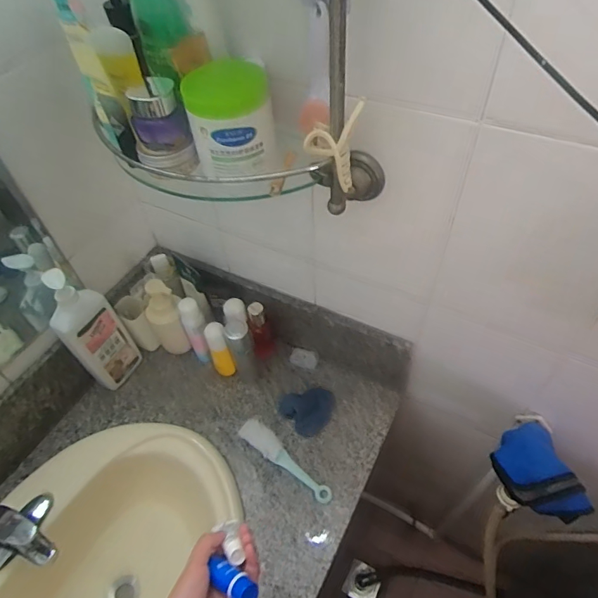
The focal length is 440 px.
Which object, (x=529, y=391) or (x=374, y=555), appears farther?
(x=374, y=555)

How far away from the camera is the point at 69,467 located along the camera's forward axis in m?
0.83

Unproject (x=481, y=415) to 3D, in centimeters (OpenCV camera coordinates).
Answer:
(33.2, 21.2, 79.3)

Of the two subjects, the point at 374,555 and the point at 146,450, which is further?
the point at 374,555

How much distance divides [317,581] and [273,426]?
10.48 inches

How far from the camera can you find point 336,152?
466 mm

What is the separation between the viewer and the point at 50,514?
2.508ft

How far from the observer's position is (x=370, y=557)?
53.66 inches

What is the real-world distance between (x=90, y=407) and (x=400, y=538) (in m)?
1.02

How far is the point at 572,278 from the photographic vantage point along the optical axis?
53.0cm

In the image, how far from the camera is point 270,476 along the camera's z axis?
78.6cm

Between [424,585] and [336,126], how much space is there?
4.589 feet

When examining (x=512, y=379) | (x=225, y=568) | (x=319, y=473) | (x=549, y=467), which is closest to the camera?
(x=225, y=568)

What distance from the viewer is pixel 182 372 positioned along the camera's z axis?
0.96 meters

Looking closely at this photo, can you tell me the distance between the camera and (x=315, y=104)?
51.1 centimetres

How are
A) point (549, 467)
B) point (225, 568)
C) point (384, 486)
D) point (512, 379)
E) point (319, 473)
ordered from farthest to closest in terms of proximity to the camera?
point (384, 486) > point (319, 473) > point (512, 379) > point (549, 467) > point (225, 568)

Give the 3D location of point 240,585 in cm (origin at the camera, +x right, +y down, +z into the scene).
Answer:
(-5.5, 26.8, 40.7)

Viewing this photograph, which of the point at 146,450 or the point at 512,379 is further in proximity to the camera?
the point at 146,450

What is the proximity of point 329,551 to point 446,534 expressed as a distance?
800 millimetres

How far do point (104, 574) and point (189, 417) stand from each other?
0.32 meters

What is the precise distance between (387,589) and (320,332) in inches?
38.24

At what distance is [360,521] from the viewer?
1380mm

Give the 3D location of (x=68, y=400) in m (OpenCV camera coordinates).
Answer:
(-0.477, 0.210, 0.901)
